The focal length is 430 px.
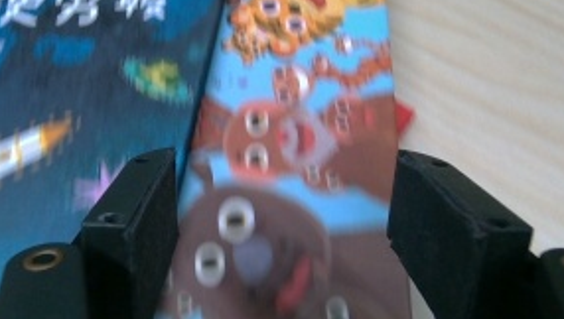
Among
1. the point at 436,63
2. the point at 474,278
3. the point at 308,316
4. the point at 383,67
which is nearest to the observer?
the point at 474,278

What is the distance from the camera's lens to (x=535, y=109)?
0.619 ft

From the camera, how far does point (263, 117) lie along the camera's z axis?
153 millimetres

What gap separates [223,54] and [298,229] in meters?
0.076

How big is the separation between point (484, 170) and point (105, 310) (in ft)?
0.505

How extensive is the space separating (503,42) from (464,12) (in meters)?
0.024

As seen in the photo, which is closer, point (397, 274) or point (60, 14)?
point (397, 274)

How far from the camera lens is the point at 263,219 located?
0.447 ft

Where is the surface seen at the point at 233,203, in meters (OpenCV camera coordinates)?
(-0.016, 0.014, 0.138)

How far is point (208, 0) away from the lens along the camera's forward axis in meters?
0.174

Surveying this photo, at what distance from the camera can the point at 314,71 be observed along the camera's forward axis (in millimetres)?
163

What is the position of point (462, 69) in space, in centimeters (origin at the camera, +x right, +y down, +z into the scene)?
(8.0, -4.0, 19.9)

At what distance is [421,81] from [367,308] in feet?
0.365

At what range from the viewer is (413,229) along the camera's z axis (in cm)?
9.0

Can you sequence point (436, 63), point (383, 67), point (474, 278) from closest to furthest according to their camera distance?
point (474, 278) < point (383, 67) < point (436, 63)

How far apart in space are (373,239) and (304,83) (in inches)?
2.43

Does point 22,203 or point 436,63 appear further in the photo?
point 436,63

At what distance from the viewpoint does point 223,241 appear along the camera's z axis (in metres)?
0.133

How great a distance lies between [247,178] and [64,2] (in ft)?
0.371

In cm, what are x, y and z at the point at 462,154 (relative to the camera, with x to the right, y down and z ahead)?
(7.2, -0.2, 18.0)

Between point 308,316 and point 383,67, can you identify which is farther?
point 383,67

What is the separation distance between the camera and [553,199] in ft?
0.560

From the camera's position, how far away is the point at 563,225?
6.55 inches
